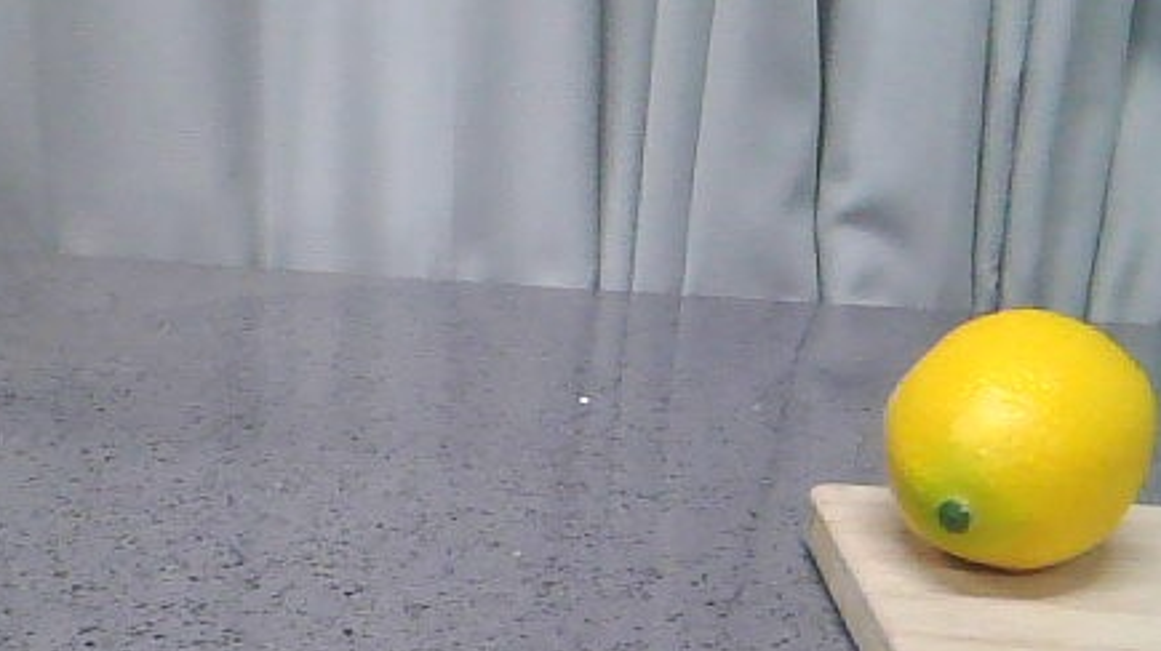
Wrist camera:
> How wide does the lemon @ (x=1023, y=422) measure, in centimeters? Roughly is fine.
7cm.
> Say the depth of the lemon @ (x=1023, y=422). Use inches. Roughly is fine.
13in.
